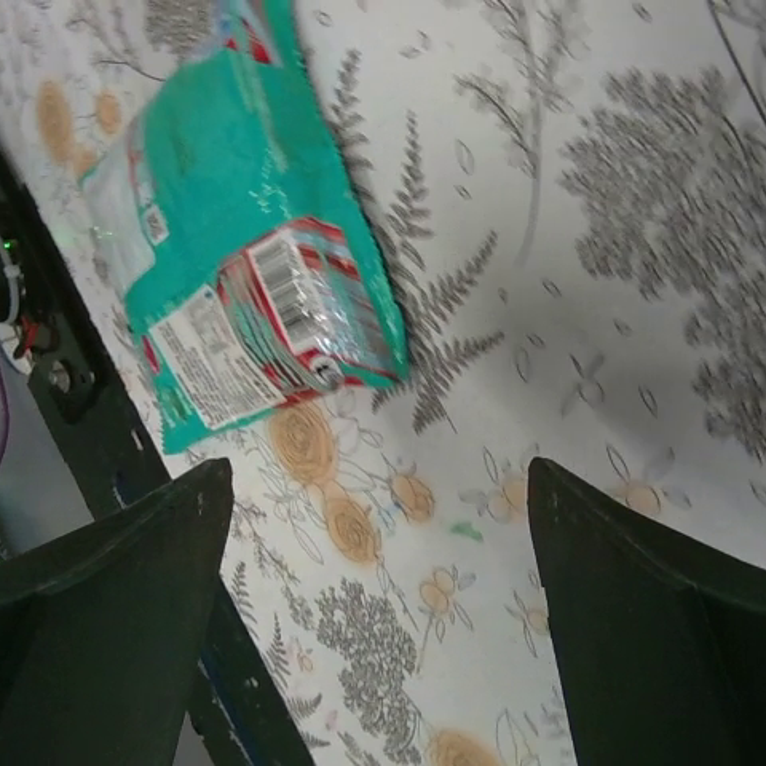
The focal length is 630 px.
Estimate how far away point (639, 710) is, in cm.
8.4
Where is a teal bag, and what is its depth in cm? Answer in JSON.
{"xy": [235, 243], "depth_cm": 20.3}
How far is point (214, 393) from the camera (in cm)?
25.4
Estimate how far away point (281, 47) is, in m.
0.193
